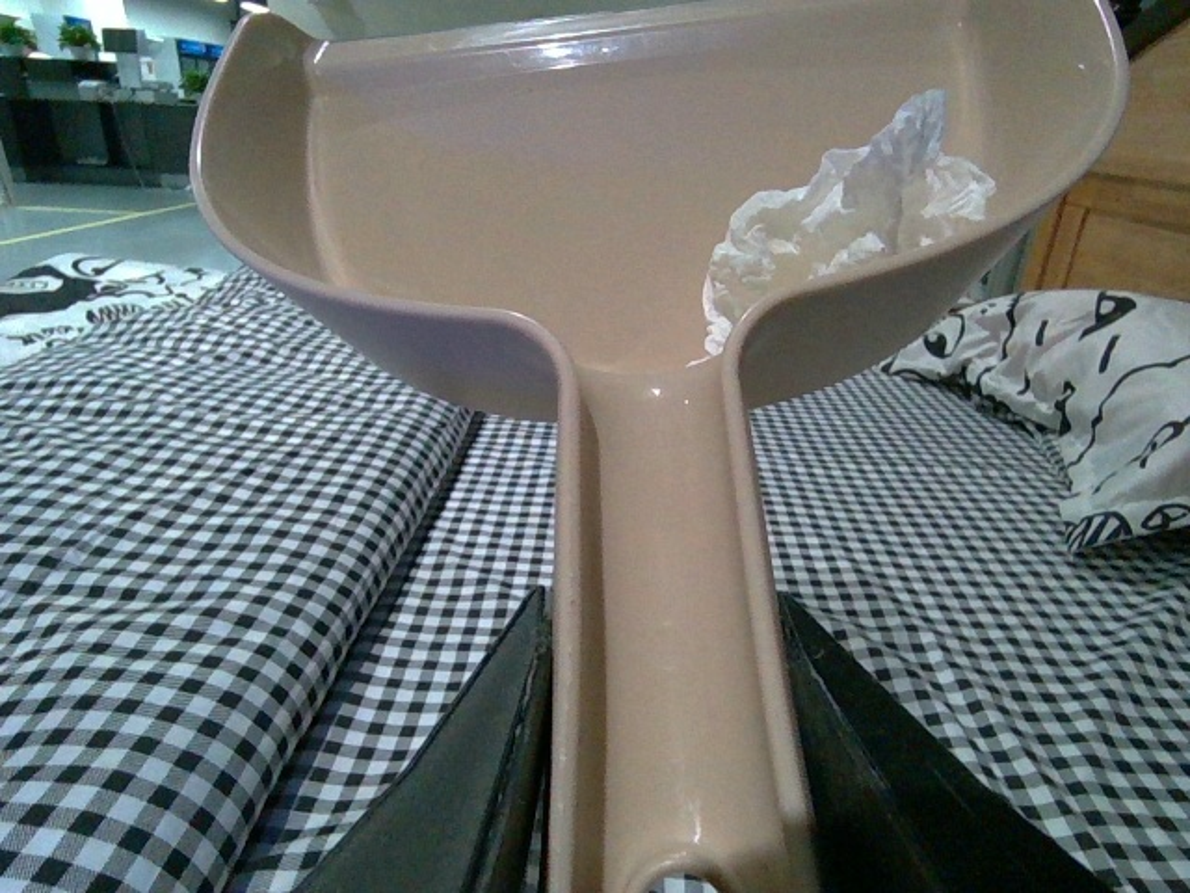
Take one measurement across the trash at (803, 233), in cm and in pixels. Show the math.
Actual size ~ 6.8 cm
Edge pixels: (704, 286), (952, 155)
Apparent size = sqrt((952 - 704)**2 + (286 - 155)**2) = 280 px
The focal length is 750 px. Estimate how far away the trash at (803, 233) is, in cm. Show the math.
Depth = focal length * actual size / apparent size = 750 * 6.8 / 280 = 18.2 cm
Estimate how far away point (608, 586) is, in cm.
9.5
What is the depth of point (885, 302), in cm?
11.7
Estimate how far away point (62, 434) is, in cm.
67.6
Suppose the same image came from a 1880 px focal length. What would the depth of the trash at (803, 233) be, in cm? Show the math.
Depth = focal length * actual size / apparent size = 1880 * 6.8 / 280 = 45.7 cm
